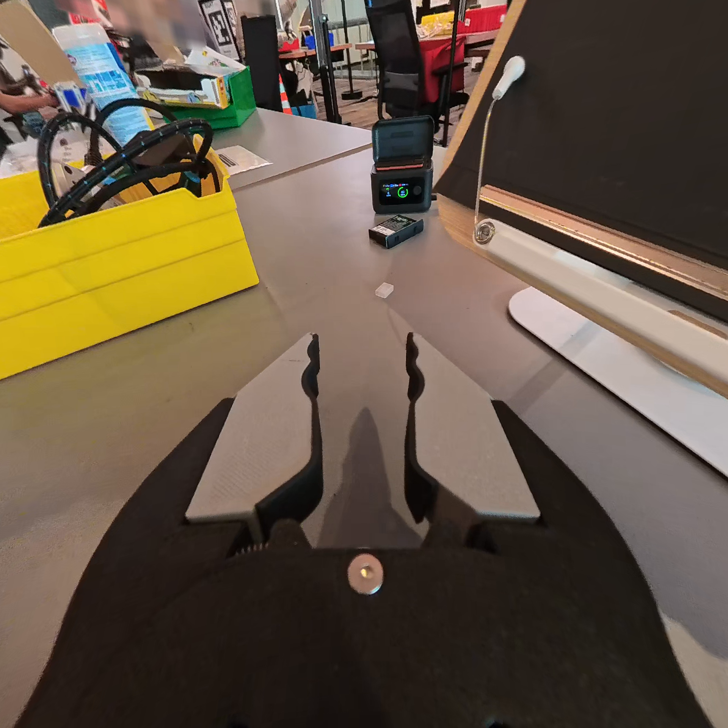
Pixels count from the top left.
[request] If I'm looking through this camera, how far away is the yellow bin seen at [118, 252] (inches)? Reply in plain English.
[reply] Around 9.4 in.
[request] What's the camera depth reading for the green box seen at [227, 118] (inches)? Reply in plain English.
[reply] Depth: 33.2 in.
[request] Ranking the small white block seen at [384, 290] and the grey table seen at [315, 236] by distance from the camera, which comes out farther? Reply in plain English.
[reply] Farther: the grey table
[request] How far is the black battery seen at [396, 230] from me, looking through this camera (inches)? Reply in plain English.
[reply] Maybe 13.8 in.
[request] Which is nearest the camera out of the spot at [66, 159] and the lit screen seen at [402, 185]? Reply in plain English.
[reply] The lit screen seen at [402, 185] is nearer the lens.
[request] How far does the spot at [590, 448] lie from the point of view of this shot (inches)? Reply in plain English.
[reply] Its depth is about 6.9 in.
